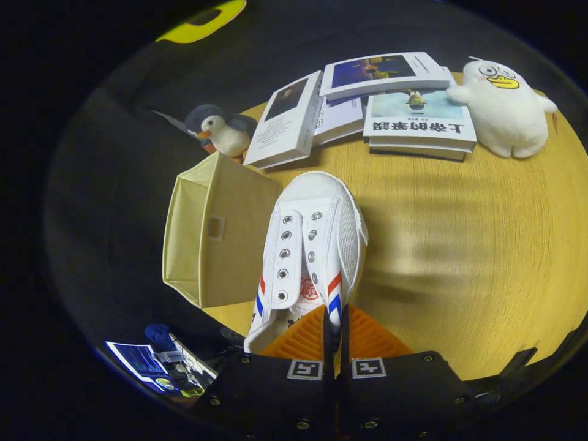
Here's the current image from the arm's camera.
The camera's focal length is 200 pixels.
Guess how far the spot at (381,130) is from the lens. [centimetres] Spell it out.

twenty-four centimetres

What's the camera's distance to the spot at (256,259) in centimetres? Spell it out.

thirty-six centimetres

Need to know the nearer one: the spot at (454,194) or the spot at (192,195).

the spot at (454,194)

closer to camera: the spot at (234,137) or the spot at (450,360)?

the spot at (450,360)

distance the spot at (192,195) and the spot at (256,259)
[centimetres] Spell it out.

twenty-four centimetres

Tell me the distance from the camera to the spot at (390,353). [centimetres] Spell it out.

seven centimetres

